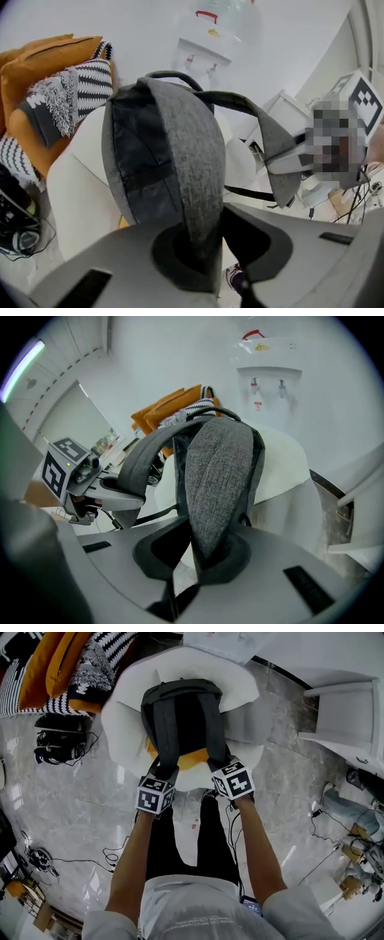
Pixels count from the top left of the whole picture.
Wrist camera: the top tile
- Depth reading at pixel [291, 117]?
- 27.9 inches
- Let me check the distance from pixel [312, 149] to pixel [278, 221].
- 4.2 inches
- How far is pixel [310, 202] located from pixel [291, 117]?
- 42.2 inches
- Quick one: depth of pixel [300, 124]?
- 25.1 inches
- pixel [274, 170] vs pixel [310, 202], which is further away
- pixel [310, 202]
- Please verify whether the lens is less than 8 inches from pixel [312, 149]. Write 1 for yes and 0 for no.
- 1
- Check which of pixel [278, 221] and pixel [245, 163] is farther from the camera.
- pixel [245, 163]
